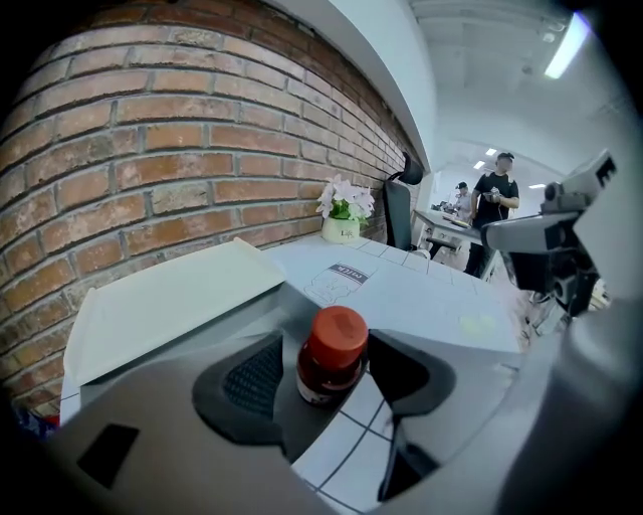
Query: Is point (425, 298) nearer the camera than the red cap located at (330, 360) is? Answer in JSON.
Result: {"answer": false}
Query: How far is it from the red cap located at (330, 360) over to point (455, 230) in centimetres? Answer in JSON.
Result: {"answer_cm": 156.3}
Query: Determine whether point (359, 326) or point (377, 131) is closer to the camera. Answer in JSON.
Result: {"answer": "point (359, 326)"}
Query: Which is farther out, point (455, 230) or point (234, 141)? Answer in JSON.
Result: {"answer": "point (455, 230)"}
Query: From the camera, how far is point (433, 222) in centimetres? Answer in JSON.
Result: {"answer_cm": 118.7}
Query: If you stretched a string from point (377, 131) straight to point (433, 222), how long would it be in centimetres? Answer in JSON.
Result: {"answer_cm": 96.6}
